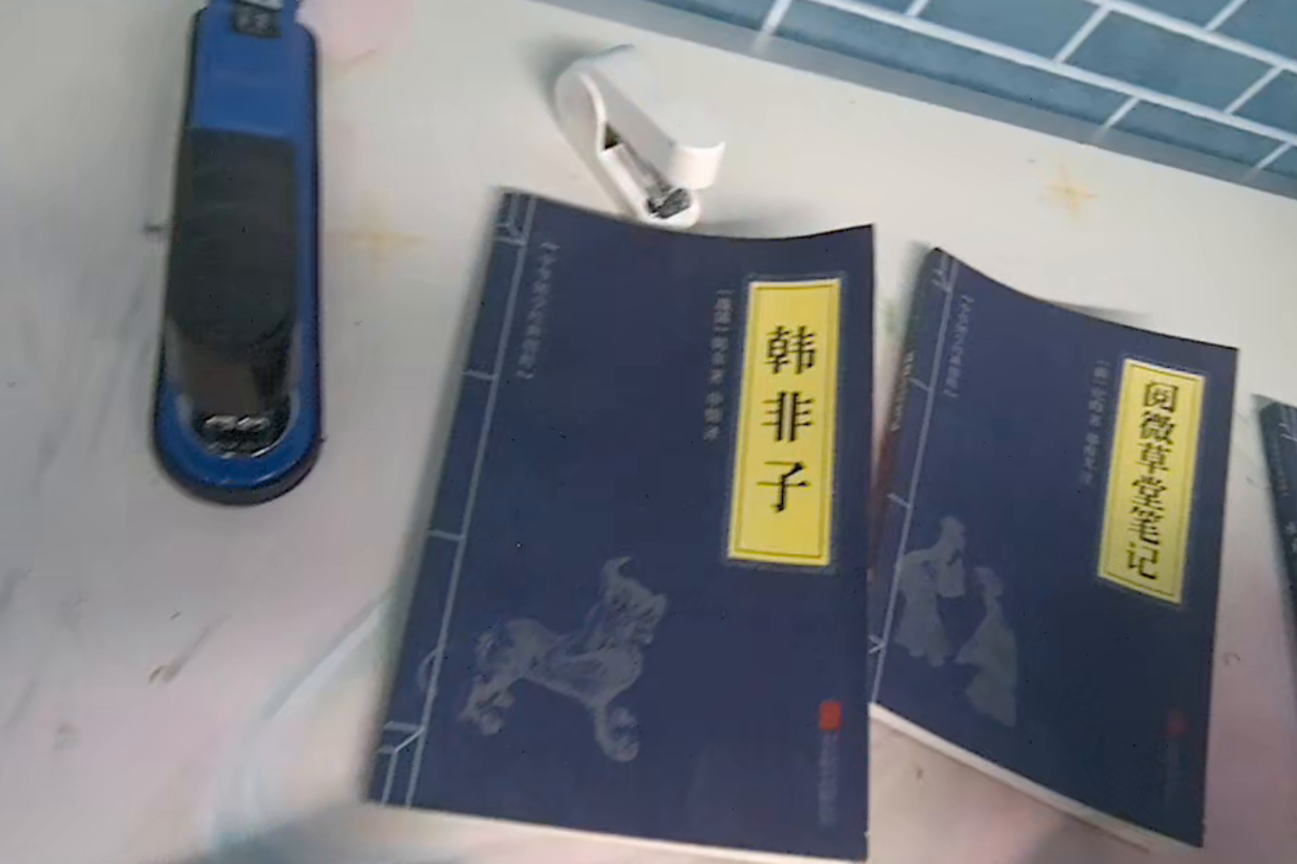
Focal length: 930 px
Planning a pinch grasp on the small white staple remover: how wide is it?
~4.3 cm.
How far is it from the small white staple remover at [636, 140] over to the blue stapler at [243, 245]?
~13.8 cm.
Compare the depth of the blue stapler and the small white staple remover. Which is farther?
The small white staple remover.
